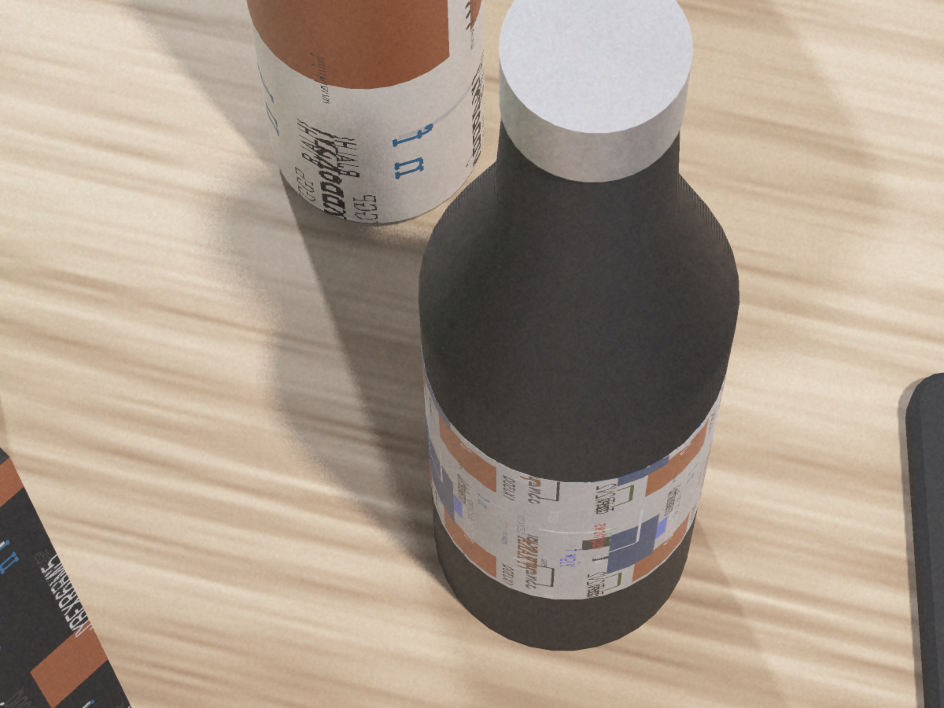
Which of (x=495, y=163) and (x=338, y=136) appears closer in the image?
(x=495, y=163)

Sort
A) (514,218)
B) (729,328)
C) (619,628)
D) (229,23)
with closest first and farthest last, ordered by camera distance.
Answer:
1. (514,218)
2. (729,328)
3. (619,628)
4. (229,23)

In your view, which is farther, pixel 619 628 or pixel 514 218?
pixel 619 628

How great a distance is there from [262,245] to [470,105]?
6.7cm

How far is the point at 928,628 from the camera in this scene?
60.6cm

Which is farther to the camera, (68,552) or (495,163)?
(68,552)

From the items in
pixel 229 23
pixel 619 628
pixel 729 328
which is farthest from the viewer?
pixel 229 23

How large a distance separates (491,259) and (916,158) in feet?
0.741

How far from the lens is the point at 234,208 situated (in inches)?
25.97

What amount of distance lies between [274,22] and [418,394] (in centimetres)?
10.8

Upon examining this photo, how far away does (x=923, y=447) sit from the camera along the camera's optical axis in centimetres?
62.1

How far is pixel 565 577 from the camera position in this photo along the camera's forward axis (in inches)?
22.21

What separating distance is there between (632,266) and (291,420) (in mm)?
197

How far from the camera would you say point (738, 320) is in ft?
2.123

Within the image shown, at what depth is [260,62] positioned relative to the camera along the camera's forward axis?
0.610 metres

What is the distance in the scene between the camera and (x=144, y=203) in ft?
2.167

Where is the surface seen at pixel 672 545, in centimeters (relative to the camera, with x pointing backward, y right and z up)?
(-57.7, 4.3, -4.1)

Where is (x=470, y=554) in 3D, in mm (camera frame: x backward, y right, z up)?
(-578, 0, -43)

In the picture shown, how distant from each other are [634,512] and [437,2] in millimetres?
118

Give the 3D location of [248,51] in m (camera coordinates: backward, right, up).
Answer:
(-0.676, -0.057, 0.076)

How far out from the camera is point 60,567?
0.476 metres

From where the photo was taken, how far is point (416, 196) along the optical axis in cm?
64.3

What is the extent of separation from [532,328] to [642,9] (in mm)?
74
